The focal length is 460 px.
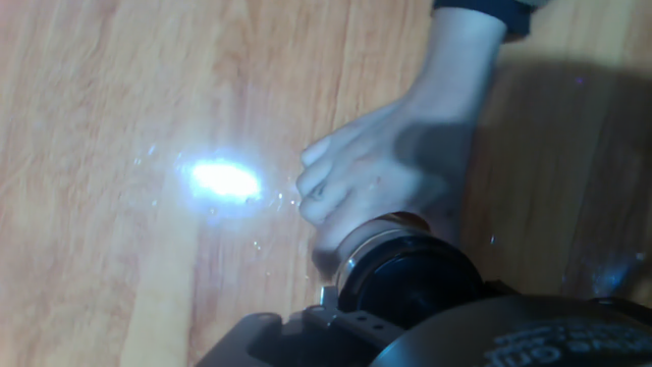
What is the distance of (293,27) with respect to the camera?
11.81 inches

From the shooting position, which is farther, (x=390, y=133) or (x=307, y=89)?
(x=307, y=89)

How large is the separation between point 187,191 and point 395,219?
5.40 inches

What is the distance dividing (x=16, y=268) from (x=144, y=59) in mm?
157

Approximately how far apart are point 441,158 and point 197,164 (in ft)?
0.507

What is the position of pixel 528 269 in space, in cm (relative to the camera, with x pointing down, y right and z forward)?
(5.7, 13.3, 31.5)

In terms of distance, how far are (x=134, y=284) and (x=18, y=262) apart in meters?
0.074

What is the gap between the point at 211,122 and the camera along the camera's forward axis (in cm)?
29.9

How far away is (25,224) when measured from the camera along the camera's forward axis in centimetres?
29.5

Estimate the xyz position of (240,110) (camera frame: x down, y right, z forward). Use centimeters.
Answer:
(-4.9, -6.0, 30.0)

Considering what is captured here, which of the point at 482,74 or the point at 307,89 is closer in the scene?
the point at 482,74

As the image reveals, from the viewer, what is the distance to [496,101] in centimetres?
31.0

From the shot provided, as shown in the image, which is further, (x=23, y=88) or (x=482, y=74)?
(x=23, y=88)

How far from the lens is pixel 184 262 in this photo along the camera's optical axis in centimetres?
30.2

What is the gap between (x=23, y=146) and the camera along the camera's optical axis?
29.3 centimetres

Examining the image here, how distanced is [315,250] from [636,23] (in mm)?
266

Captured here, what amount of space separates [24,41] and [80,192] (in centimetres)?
10.1

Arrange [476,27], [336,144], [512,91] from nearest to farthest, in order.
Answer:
1. [476,27]
2. [336,144]
3. [512,91]

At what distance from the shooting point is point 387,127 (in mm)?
275

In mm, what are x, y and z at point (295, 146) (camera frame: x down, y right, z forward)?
(-26, -24, 303)

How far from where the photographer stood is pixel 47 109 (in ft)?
0.962

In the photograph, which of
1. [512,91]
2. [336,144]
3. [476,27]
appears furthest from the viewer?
[512,91]

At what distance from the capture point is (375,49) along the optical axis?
30.4 cm
